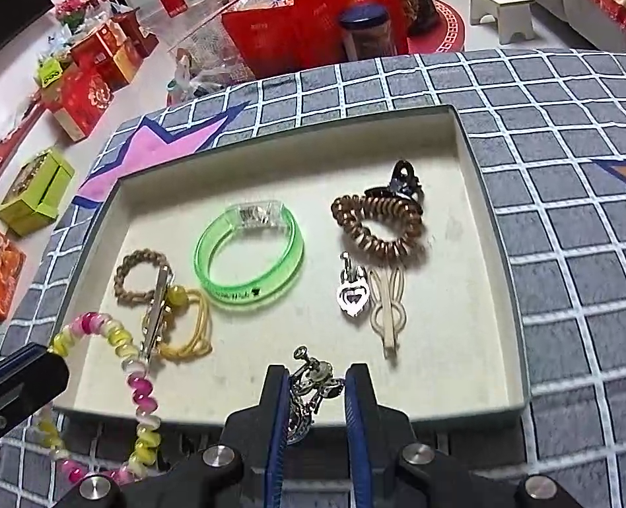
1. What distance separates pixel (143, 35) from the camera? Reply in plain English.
Pixel (143, 35) has a depth from the camera of 243.3 centimetres.
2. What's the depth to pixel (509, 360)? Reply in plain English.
The z-distance from the camera to pixel (509, 360) is 18.0 centimetres.
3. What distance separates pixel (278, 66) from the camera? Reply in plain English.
The range from the camera to pixel (278, 66) is 70.8 centimetres.
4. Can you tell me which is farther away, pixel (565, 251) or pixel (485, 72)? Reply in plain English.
Of the pair pixel (565, 251) and pixel (485, 72), the one farther out is pixel (485, 72).
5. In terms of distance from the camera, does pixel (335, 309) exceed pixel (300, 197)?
nope
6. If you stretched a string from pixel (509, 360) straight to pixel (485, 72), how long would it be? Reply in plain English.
The Euclidean distance from pixel (509, 360) to pixel (485, 72) measures 28.7 centimetres.
